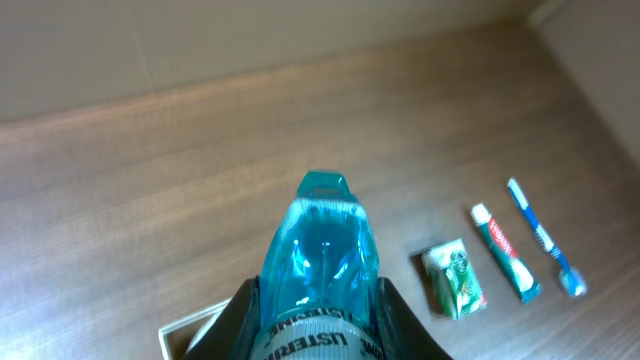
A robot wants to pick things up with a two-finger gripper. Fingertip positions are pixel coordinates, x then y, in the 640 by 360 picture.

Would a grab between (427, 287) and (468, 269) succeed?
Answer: Yes

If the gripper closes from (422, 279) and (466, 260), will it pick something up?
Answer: Yes

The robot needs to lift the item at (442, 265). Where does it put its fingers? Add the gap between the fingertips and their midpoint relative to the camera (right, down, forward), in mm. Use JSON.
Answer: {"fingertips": [[435, 324], [485, 294]], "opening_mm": 87, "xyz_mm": [181, 165, 415]}

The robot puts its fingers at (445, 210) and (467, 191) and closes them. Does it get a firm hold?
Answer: No

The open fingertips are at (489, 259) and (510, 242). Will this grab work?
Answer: Yes

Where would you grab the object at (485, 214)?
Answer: [[484, 261], [513, 239]]

